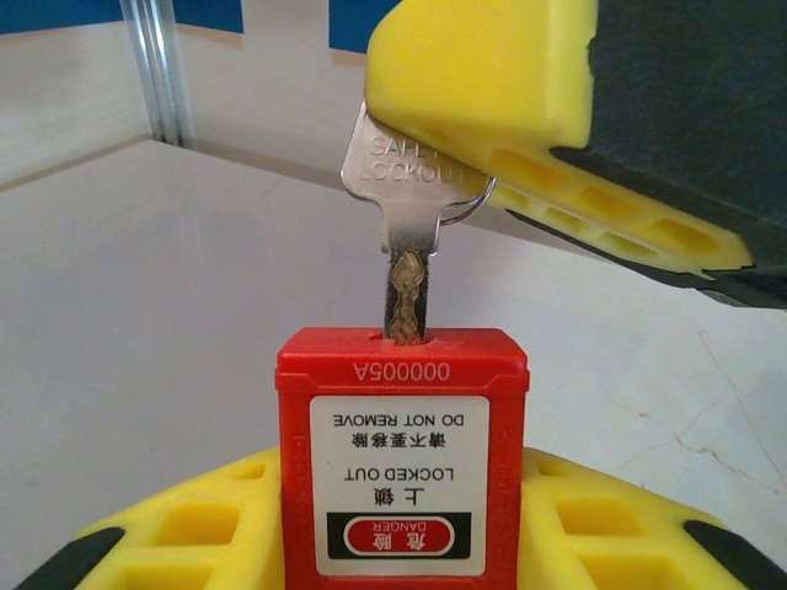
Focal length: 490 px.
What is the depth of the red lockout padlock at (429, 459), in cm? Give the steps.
True size ≈ 3.5 cm
Opposite edges: (282, 459), (520, 459)
Apparent size = 520 − 282 = 238 px
Depth = focal length × true size ÷ apparent size = 490 × 3.5 ÷ 238 = 7.2 cm
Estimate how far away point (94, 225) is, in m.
0.43
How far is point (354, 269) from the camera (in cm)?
40.7
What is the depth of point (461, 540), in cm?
7.2
